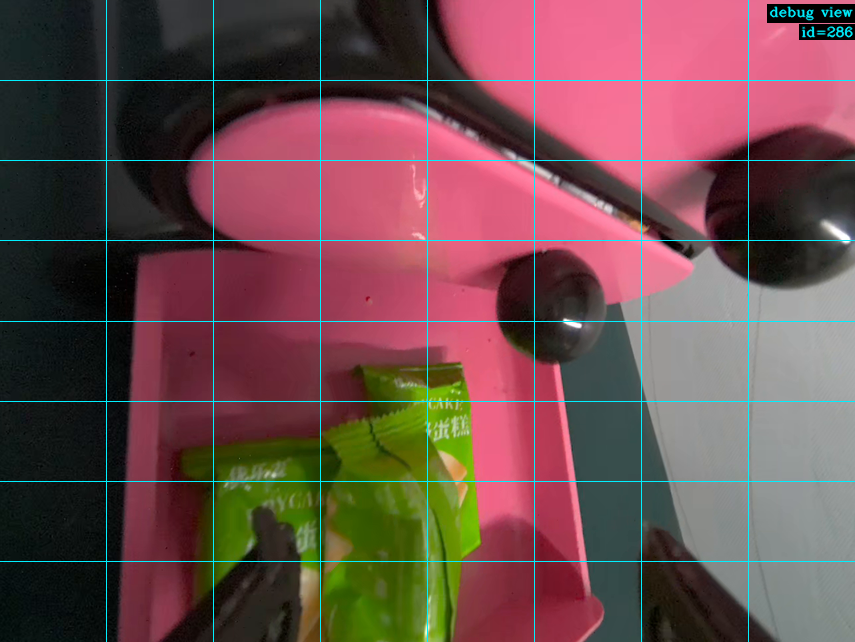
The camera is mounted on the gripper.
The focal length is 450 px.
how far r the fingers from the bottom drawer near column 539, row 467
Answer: Around 12 centimetres, I'd say.
